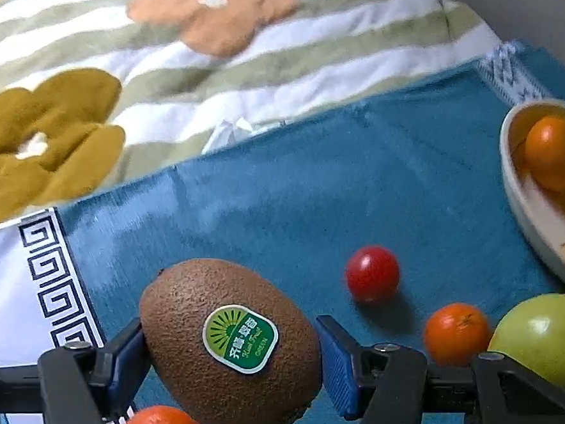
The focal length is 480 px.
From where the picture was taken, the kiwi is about thirteen centimetres away.
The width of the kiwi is six centimetres.
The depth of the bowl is thirty-one centimetres.
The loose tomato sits twenty-five centimetres from the camera.
